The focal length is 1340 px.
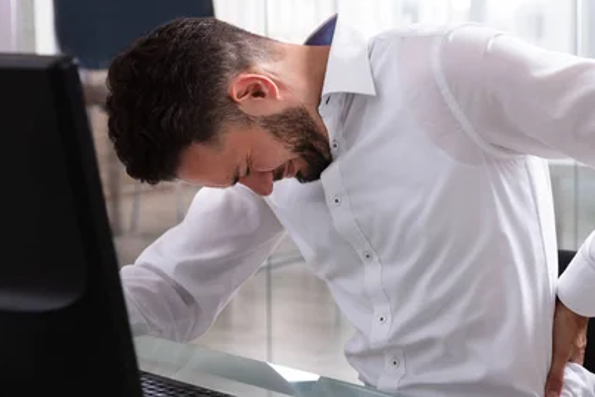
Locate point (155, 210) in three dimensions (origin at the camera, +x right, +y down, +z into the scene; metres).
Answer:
(-0.48, 0.04, 4.58)

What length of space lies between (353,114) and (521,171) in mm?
256

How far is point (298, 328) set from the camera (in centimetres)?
444

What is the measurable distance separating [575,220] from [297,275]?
102cm

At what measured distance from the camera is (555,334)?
6.06ft

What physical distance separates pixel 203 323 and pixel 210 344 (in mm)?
2413

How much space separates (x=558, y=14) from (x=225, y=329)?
159 cm

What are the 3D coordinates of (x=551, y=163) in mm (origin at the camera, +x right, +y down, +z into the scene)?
(737, -103, 3862)

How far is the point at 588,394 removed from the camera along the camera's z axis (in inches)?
72.1

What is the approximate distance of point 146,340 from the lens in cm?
199

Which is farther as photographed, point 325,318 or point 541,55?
point 325,318

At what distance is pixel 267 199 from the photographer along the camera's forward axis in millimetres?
2072

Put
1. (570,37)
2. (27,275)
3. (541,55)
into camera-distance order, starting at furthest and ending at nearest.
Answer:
(570,37), (541,55), (27,275)

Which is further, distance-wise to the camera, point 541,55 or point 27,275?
point 541,55

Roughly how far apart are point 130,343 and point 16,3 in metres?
3.78

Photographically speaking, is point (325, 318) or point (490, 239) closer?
point (490, 239)

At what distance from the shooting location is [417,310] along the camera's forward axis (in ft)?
6.11

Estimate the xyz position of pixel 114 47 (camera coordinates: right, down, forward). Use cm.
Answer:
(-61, -50, 451)

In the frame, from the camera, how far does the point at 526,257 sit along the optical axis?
1834mm

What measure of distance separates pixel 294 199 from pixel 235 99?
30 centimetres

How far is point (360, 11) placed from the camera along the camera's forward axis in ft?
13.6

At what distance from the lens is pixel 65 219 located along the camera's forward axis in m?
1.12

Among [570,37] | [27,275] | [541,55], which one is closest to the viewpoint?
[27,275]
